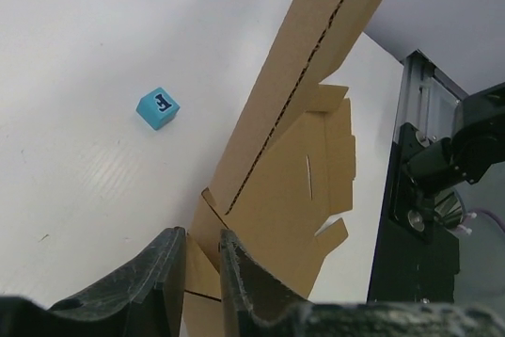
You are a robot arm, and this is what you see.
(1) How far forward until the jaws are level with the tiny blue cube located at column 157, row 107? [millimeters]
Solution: 202mm along the approach axis.
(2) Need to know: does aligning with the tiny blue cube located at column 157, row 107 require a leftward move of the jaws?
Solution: yes
